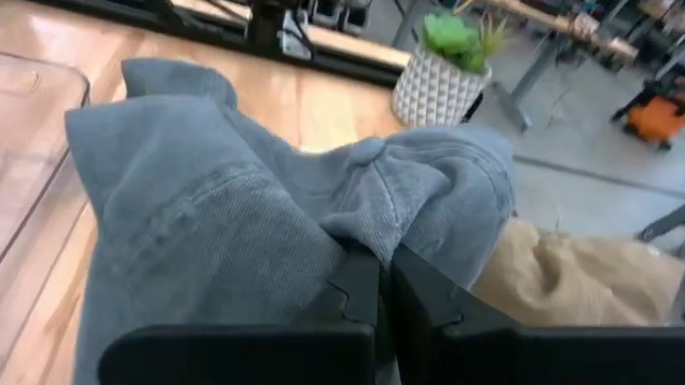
Between the spot at pixel (336, 277) and the hat at (246, 215), the lens is nearest to the spot at pixel (336, 277).
As far as I can tell, the spot at pixel (572, 228) is 209 cm from the camera.
Looking at the spot at pixel (641, 195) and the spot at pixel (282, 256), the one further back is the spot at pixel (641, 195).
The spot at pixel (524, 80) sits 281 cm from the camera.
Along the camera's viewing axis, the spot at pixel (361, 115) is 57 cm out.
Along the camera's viewing axis, the spot at pixel (399, 197) is 11 cm out.
